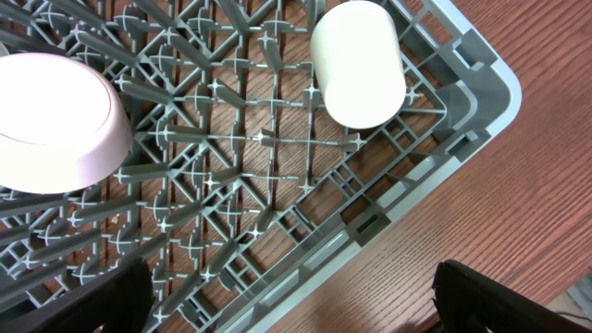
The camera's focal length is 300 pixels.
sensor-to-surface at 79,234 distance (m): 0.296
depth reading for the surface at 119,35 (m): 0.319
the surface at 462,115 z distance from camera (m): 0.264
